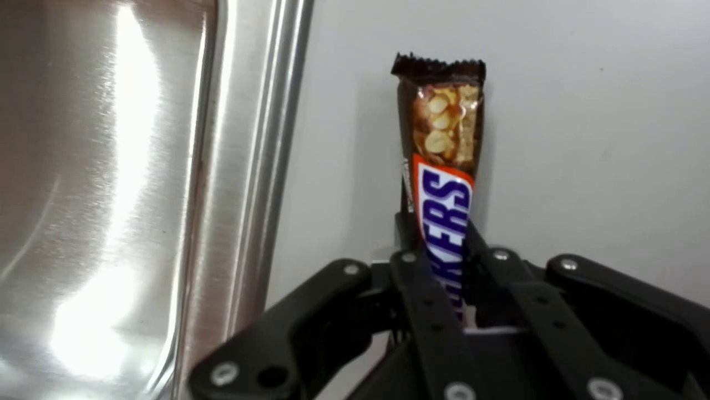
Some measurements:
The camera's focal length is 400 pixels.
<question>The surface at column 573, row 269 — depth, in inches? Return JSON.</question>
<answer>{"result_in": 4.6}</answer>
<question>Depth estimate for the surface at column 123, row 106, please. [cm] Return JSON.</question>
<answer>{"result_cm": 16.7}</answer>
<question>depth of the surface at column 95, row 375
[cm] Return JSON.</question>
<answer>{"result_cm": 19.3}</answer>
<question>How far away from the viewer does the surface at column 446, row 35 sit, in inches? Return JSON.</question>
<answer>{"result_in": 6.2}</answer>
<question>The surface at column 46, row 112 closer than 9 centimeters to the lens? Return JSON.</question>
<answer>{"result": false}</answer>
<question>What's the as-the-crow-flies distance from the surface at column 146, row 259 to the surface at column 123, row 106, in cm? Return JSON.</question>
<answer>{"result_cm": 6.6}</answer>
